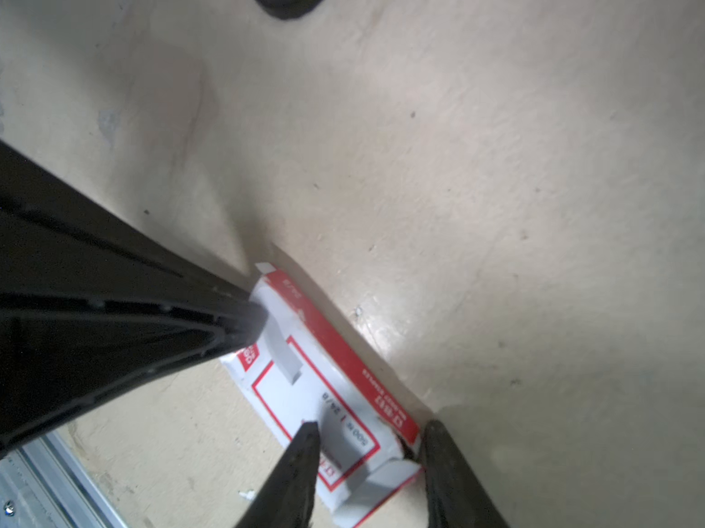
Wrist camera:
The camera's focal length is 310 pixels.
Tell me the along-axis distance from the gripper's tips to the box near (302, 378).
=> 1.6 cm
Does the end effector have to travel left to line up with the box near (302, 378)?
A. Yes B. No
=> A
